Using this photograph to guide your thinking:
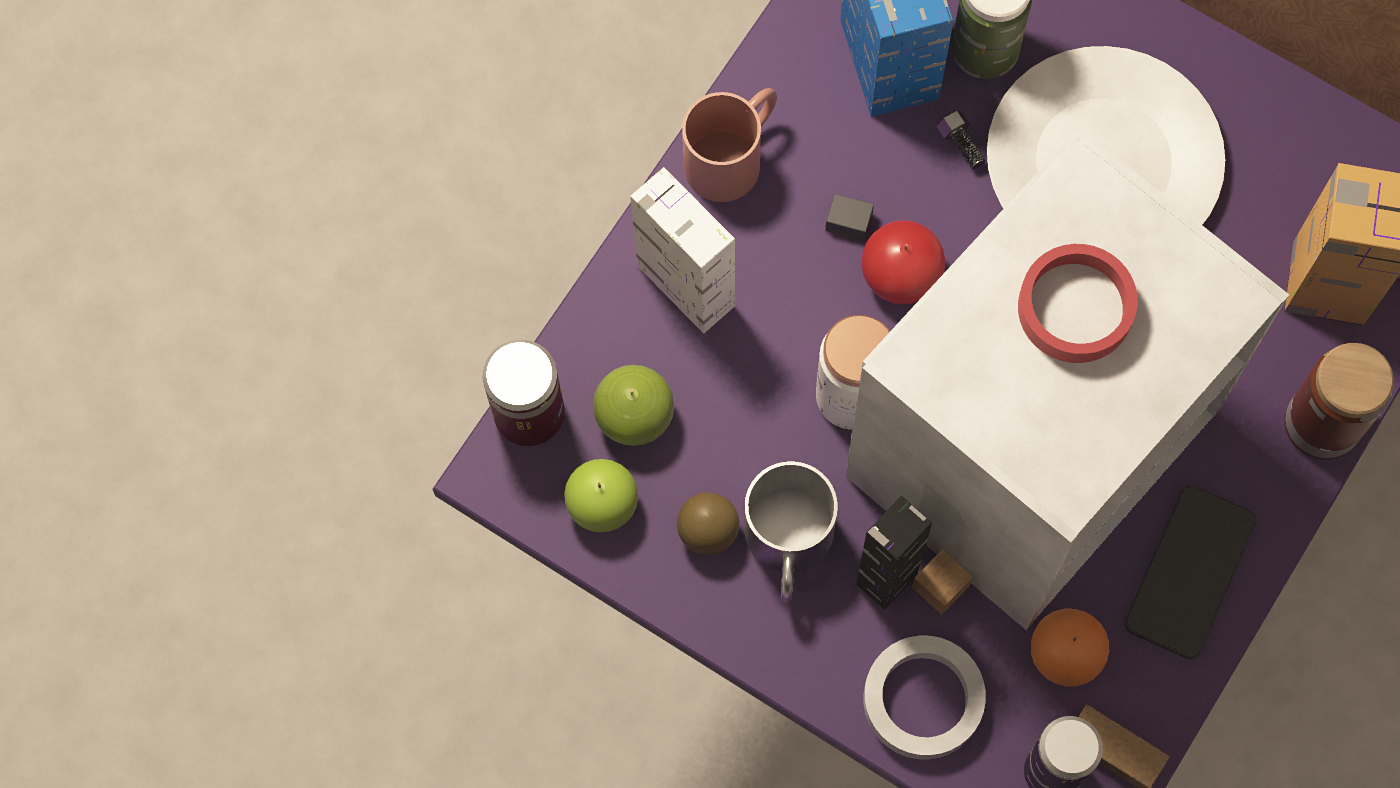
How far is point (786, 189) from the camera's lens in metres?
2.515

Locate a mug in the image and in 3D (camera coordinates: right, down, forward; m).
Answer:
[790,519], at (0.083, 0.115, 2.415)

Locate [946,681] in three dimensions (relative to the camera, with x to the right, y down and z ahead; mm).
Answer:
(221, 258, 2373)

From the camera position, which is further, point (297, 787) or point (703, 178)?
point (297, 787)

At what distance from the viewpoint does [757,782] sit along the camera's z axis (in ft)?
10.475

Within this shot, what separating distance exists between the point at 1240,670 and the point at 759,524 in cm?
103.7

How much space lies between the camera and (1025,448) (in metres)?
2.096

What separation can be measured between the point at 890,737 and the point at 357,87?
1472mm

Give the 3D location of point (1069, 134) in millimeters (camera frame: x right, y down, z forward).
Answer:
(353, -248, 2524)

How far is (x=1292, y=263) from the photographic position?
247.4 cm

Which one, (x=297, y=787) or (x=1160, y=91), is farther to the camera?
(x=297, y=787)

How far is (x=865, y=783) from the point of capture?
3.191 metres

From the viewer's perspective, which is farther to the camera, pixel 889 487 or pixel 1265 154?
pixel 1265 154

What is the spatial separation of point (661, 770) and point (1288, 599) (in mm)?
798

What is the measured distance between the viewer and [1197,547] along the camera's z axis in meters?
2.398

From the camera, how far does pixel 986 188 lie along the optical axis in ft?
8.244

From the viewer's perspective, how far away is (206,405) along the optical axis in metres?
3.342

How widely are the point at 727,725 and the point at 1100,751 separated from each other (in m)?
1.044
